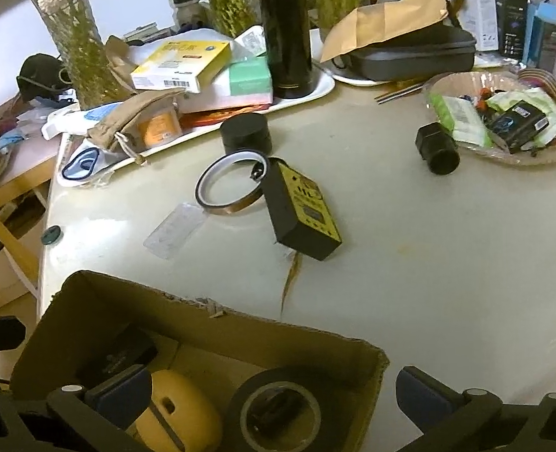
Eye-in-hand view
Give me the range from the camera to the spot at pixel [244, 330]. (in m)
0.228

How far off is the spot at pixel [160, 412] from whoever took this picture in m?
0.209

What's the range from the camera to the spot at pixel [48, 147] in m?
0.763

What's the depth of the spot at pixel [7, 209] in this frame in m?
0.810

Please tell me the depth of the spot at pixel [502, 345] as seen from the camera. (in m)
0.250

